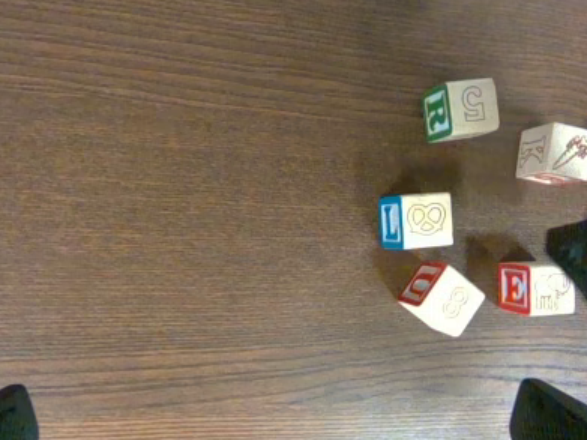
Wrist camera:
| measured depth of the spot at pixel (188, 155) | 10.8 in. |
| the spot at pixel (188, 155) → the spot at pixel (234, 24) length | 3.2 in. |
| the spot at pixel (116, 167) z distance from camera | 10.4 in. |
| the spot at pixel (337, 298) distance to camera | 11.5 in. |
